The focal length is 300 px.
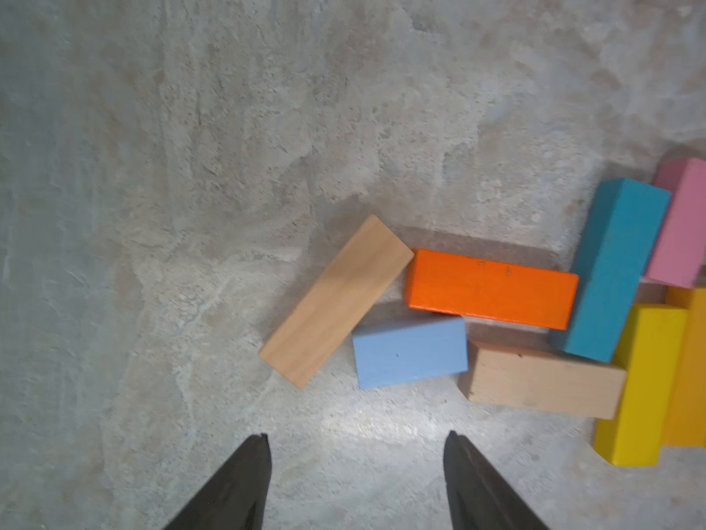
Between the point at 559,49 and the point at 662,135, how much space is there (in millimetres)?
72

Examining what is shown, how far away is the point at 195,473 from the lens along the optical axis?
0.163m

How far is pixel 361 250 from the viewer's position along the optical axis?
0.471 ft

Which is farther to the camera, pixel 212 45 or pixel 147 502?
pixel 147 502

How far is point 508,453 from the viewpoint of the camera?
0.173 metres

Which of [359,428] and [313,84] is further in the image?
[359,428]

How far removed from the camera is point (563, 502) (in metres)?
0.180

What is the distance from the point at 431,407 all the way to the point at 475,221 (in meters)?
0.102

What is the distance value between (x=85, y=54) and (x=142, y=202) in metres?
0.063

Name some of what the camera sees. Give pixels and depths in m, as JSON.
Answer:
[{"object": "orange block", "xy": [492, 287], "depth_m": 0.152}, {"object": "plain wood block", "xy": [336, 300], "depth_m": 0.146}, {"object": "teal block", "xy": [612, 270], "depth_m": 0.153}]

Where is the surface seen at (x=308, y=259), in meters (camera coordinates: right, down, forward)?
(-0.023, -0.002, 0.153)

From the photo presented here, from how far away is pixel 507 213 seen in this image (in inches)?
6.15

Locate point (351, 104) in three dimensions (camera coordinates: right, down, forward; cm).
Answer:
(-0.1, -7.2, 14.6)

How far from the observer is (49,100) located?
5.51 inches

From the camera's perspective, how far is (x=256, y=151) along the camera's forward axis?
0.146m

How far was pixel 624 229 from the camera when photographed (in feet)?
0.492

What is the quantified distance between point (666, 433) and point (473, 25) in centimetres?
23.7
